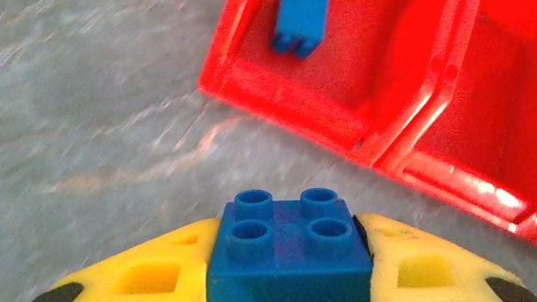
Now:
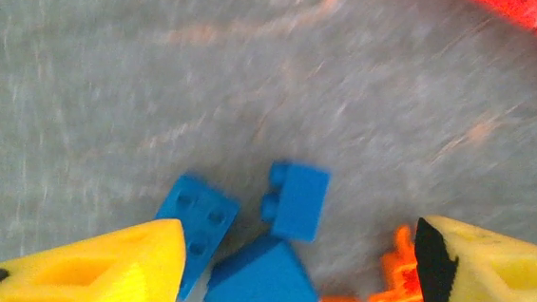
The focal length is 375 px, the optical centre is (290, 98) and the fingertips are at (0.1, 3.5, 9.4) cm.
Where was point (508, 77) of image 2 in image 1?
[362, 199]
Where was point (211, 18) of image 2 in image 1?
[96, 168]
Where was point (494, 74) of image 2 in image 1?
[350, 197]
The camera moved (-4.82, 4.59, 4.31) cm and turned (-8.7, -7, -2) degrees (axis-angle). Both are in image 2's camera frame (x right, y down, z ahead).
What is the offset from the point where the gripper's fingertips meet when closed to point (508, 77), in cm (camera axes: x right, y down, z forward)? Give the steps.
Match in image 1: (362, 199)
Lens distortion: small
Without the rotation = (362, 199) rotated by (8.7, 7, 2) degrees = (405, 145)
Shift in x = 405 − 508 = -103 px
Pixels from centre = 405 − 290 = 115 px
Depth = (focal length × move right − pixels from centre × move ahead) / shift = (375 × (-4.82) − 115 × 4.31) / (-103) = (-1807.5 − 495.65) / (-103) = -2303.15 / (-103) = 22.4 cm
Right of the camera ≈ 13.2 cm
Down from the camera ≈ -1.3 cm
From the fingertips = (right, down, depth) − fingertips = (13.2, -1.3, 22.4) − (0.1, 3.5, 9.4) = (13.1, -4.8, 13.0) cm
Between the fingers? no
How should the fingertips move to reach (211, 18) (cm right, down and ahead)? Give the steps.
Match in image 1: (96, 168)
Lens distortion: small
Without the rotation = (96, 168) rotated by (8.7, 7, 2) degrees = (152, 103)
Shift in y = 103 − 18 = 85 px
Pixels from centre = 103 − 98 = 5 px
Depth = (focal length × move down − pixels from centre × move ahead) / shift = (375 × 4.59 − 5 × 4.31) / 85 = (1721.25 − 21.55) / 85 = 1699.7 / 85 = 20.0 cm
Right of the camera = (x − centre x) × depth / focal length = (211 − 290) × 20.0 / 375 = -4.2 cm
Down from the camera = (y − centre y) × depth / focal length = (18 − 98) × 20.0 / 375 = -4.3 cm
From the fingertips = (right, down, depth) − fingertips = (-4.2, -4.3, 20.0) − (0.1, 3.5, 9.4) = (-4.3, -7.8, 10.6) cm
Between the fingers? no
